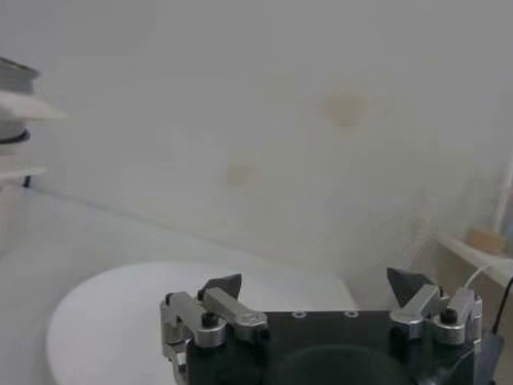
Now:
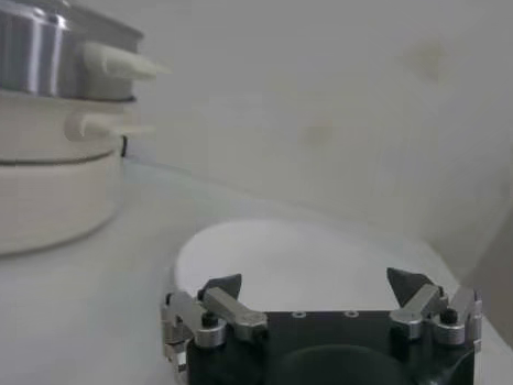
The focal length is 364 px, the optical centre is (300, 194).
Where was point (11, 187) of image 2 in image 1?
out of view
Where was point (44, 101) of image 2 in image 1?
out of view
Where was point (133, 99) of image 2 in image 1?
[25, 138]
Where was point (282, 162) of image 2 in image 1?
[199, 199]
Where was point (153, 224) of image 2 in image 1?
[43, 268]
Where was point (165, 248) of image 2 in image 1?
[51, 294]
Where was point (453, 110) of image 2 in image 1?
[364, 156]
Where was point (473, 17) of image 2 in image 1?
[382, 74]
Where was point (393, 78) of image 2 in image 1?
[309, 124]
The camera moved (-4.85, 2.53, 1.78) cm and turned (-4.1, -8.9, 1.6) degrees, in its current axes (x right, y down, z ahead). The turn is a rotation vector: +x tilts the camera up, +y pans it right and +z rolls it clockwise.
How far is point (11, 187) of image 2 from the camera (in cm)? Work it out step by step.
Match in image 1: out of view, so can't triangulate
Depth ≈ 29.7 cm
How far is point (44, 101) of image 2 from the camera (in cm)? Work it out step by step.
Match in image 1: out of view, so can't triangulate
Depth ≈ 29.0 cm
